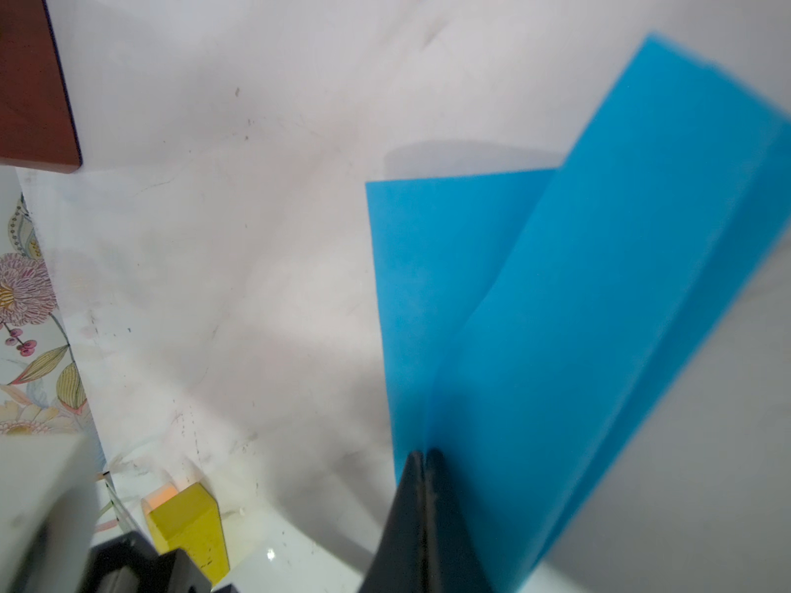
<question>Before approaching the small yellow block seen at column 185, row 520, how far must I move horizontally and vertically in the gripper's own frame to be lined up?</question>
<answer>It's 147 millimeters to the left and 132 millimeters down in the gripper's frame.</answer>
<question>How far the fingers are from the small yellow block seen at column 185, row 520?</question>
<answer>That's about 208 millimeters.</answer>
